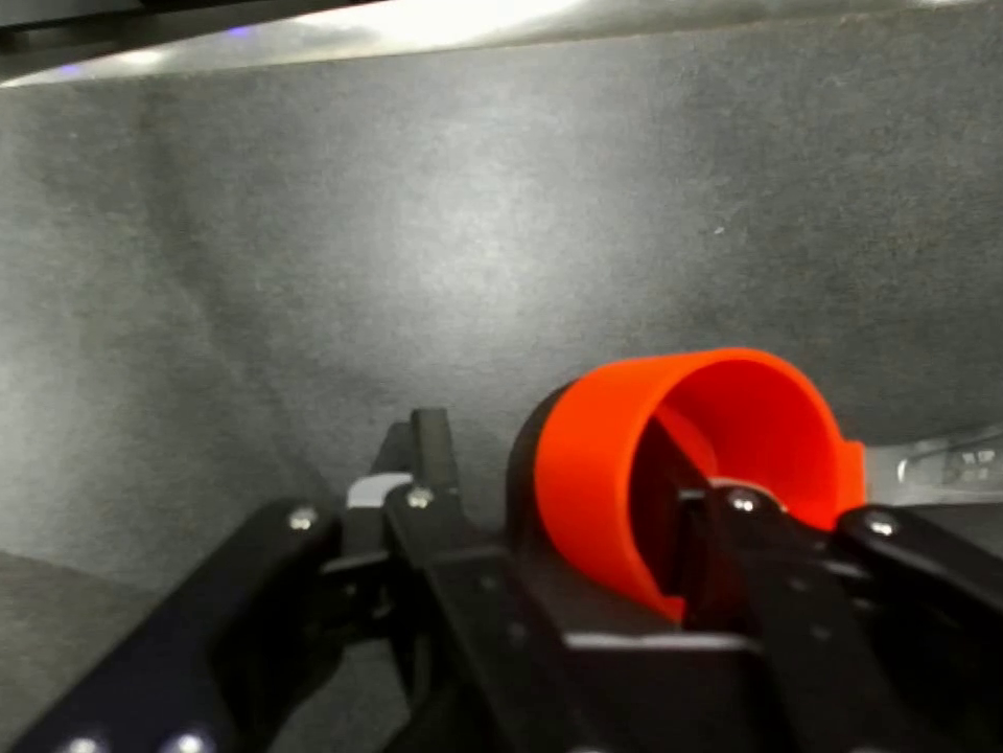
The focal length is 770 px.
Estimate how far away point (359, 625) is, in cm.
11.8
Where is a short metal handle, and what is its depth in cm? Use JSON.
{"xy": [951, 466], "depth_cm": 18.7}
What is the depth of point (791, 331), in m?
0.185
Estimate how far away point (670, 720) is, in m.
0.082
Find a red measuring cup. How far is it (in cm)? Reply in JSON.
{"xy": [586, 461], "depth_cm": 14.9}
